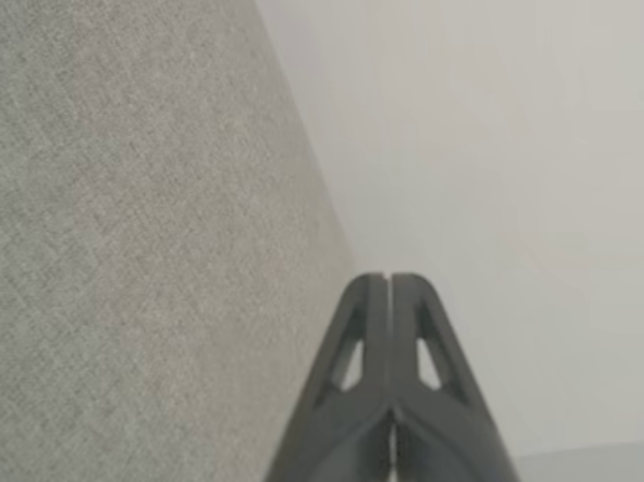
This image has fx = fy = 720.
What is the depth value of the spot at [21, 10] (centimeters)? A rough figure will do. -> Close to 21 cm.
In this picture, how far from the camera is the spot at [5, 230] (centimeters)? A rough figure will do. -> Roughly 19 cm.
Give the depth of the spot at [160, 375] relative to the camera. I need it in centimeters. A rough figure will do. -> I'd say 23 cm.
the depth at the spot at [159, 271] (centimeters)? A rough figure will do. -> It's about 24 cm away.
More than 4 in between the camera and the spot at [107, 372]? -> Yes
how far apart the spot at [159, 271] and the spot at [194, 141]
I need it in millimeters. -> Best guess: 62 mm.
